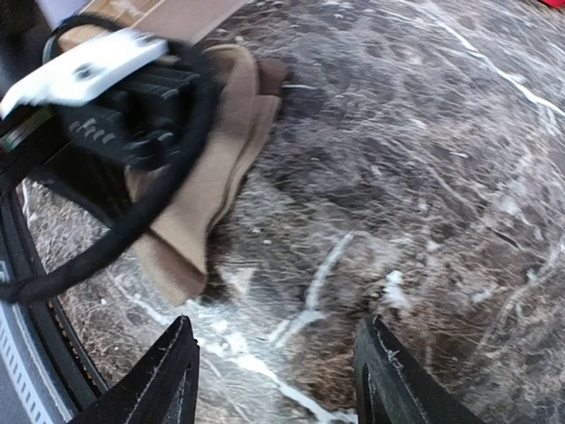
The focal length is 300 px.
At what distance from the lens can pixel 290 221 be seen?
0.530 feet

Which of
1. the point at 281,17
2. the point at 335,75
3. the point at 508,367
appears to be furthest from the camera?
the point at 281,17

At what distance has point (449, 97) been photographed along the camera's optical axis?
0.508 ft

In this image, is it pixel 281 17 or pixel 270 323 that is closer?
pixel 270 323

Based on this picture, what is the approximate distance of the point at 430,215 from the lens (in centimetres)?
14.1

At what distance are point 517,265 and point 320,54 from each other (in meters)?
0.180

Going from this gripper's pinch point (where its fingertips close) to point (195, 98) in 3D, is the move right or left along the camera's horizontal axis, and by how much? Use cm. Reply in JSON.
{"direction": "left", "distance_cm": 2.3}

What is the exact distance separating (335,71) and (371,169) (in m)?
0.074

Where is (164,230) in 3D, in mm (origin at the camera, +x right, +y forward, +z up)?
(-65, 173, -10)

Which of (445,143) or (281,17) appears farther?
(281,17)

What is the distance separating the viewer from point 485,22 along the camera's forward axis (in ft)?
0.529

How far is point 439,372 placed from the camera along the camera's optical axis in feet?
0.386

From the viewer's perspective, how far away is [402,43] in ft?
0.573

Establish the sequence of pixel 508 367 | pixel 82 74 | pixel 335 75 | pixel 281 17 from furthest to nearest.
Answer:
pixel 281 17
pixel 335 75
pixel 508 367
pixel 82 74

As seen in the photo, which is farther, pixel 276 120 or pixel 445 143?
pixel 276 120

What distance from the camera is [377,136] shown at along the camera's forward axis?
161 mm

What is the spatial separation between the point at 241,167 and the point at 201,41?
0.140 m

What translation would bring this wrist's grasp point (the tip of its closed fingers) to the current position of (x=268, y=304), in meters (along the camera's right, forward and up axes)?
(-0.004, 0.071, -0.017)

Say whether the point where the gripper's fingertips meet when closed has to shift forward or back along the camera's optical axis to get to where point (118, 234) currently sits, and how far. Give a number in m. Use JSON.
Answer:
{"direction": "back", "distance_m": 0.017}

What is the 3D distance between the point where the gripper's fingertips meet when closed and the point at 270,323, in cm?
7.3

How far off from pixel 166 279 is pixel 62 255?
0.409ft

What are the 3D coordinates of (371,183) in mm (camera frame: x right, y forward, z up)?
(52, 155, 16)

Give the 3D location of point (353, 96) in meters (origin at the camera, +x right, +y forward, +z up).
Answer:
(0.049, 0.173, 0.072)

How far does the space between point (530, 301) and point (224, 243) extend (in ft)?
0.562

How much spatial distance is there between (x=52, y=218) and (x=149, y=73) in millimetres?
224

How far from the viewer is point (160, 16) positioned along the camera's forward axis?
0.189 metres

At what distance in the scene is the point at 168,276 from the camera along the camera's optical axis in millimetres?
160
